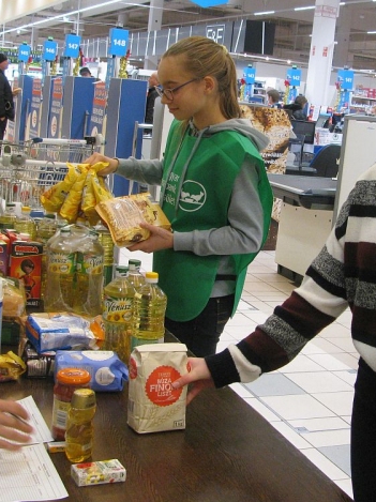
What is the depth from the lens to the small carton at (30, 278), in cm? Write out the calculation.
Edge pixels: (32, 241), (30, 309)
Actual span across the line of sight ≈ 22.3 cm
Apparent span = √((32 − 30)² + (309 − 241)²) = 68 px
Focal length ≈ 750 px
Depth = focal length × actual span ÷ apparent span = 750 × 22.3 ÷ 68 = 246.0 cm
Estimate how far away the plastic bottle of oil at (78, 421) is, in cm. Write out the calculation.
Edge pixels: (83, 388), (77, 463)
Actual span across the line of sight ≈ 15.0 cm
Apparent span = √((83 − 77)² + (463 − 388)²) = 75 px
Depth = focal length × actual span ÷ apparent span = 750 × 15.0 ÷ 75 = 150.0 cm
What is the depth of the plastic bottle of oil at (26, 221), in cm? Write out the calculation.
Edge pixels: (29, 207), (29, 240)
Actual span across the line of sight ≈ 12.9 cm
Apparent span = 240 − 207 = 33 px
Depth = focal length × actual span ÷ apparent span = 750 × 12.9 ÷ 33 = 293.2 cm
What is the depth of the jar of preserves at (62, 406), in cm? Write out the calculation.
Edge pixels: (74, 368), (64, 440)
Actual span across the line of sight ≈ 15.0 cm
Apparent span = √((74 − 64)² + (440 − 368)²) = 73 px
Depth = focal length × actual span ÷ apparent span = 750 × 15.0 ÷ 73 = 154.1 cm
